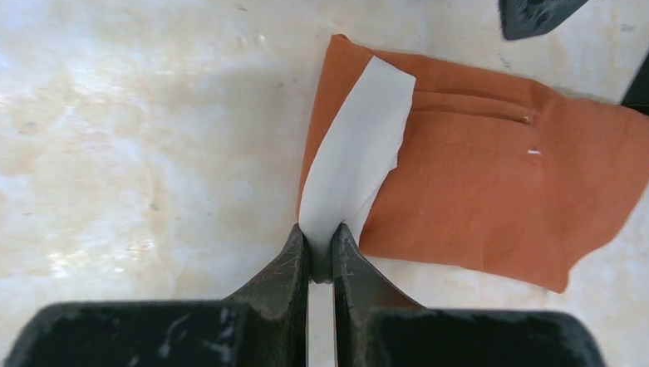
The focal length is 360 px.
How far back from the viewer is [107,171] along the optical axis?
133mm

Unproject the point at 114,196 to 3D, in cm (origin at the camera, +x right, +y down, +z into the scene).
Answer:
(-7.8, 0.5, 13.5)

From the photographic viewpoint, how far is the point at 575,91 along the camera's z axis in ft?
0.61

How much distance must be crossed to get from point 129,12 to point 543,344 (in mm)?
147

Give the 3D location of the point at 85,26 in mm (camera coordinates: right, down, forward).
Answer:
(-81, -53, 122)

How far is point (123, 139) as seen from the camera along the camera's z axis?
132 mm

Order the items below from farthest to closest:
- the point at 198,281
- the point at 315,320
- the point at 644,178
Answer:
the point at 644,178 → the point at 315,320 → the point at 198,281

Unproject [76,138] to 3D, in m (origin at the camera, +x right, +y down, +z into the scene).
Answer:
(-0.087, -0.016, 0.128)

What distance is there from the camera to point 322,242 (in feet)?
0.44

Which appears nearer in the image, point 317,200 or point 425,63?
point 317,200

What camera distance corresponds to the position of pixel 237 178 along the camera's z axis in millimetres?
147

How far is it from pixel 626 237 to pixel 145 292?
27.9 cm

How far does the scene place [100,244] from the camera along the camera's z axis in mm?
137

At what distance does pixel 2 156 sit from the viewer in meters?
0.12

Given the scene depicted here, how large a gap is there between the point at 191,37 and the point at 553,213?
0.20 m

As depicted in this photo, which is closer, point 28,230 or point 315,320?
point 28,230

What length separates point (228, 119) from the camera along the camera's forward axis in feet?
0.46

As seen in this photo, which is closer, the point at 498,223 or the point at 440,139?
the point at 440,139

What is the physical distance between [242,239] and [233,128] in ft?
0.15

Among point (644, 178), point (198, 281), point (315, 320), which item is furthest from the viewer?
point (644, 178)

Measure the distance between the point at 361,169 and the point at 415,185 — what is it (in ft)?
0.12

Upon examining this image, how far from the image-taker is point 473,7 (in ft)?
0.53

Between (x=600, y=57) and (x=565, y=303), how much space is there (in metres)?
0.15
